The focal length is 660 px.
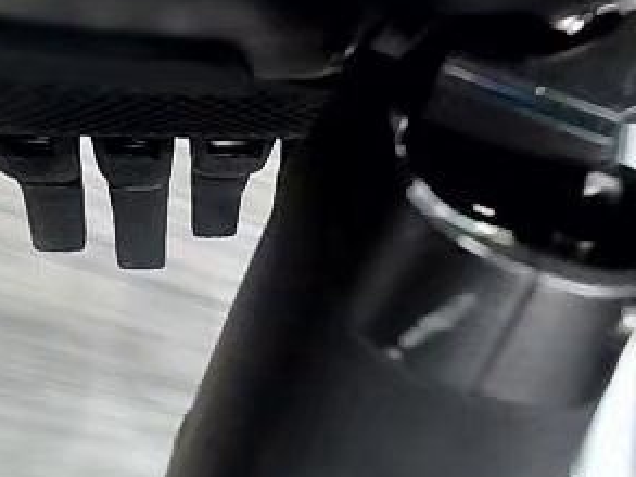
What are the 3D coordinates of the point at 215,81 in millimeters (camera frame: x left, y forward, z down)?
(11, 71, -17)

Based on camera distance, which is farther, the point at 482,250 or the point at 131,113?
the point at 131,113

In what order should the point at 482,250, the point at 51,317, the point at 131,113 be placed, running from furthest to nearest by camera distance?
the point at 51,317 → the point at 131,113 → the point at 482,250

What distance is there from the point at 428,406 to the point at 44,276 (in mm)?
551

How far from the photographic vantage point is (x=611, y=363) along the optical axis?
0.07 metres

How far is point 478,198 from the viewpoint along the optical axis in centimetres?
7.0

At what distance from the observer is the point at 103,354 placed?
581mm

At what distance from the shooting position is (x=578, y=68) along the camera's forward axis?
7.1 cm

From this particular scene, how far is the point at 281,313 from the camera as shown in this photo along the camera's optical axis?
0.07 metres

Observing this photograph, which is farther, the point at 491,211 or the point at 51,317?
the point at 51,317

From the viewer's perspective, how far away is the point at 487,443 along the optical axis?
0.07 metres

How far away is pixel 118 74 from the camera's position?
0.227 ft

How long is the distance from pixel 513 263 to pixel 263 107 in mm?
35

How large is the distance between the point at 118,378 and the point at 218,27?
1.880ft

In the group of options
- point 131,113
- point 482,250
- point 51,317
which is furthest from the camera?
point 51,317

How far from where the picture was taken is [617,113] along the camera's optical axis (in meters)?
0.07

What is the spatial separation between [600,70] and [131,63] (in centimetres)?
4.8

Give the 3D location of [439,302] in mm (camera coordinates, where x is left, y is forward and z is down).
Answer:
(-11, 62, 6)

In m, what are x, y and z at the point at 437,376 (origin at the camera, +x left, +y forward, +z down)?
(-0.011, 0.065, 0.013)

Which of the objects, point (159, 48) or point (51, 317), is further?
point (51, 317)

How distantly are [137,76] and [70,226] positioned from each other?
107 mm

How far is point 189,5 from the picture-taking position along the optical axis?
0.203ft
